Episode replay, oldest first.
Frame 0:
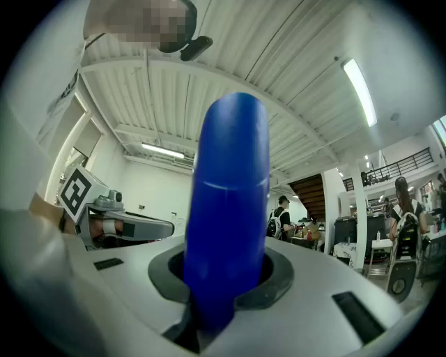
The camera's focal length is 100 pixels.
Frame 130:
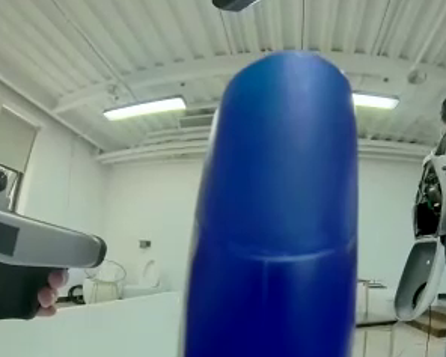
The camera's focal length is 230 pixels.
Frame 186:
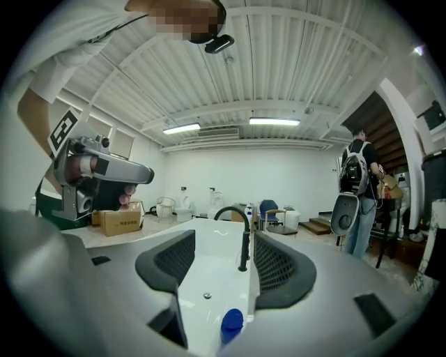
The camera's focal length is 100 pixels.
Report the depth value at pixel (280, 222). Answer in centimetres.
263 cm

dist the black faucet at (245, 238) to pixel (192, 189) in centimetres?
342 cm

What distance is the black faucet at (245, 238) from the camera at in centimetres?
43 cm

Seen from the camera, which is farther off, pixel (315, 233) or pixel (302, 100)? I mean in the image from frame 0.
pixel (315, 233)

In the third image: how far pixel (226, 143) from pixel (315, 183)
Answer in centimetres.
318 cm

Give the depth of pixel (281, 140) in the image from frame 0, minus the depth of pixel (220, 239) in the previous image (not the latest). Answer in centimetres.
190 cm

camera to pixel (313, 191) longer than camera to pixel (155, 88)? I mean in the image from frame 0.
yep

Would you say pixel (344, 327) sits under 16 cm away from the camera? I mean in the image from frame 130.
yep

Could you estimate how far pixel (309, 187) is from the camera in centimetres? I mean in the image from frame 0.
319 cm

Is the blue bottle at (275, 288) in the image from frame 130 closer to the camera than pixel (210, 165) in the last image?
yep

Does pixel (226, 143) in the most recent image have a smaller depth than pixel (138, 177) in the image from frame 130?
yep

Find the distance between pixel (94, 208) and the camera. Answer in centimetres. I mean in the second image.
387 cm

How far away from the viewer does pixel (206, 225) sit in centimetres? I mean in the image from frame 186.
126 cm

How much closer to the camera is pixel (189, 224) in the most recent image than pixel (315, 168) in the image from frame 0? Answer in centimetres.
126 cm

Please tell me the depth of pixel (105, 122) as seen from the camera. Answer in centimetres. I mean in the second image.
366 cm

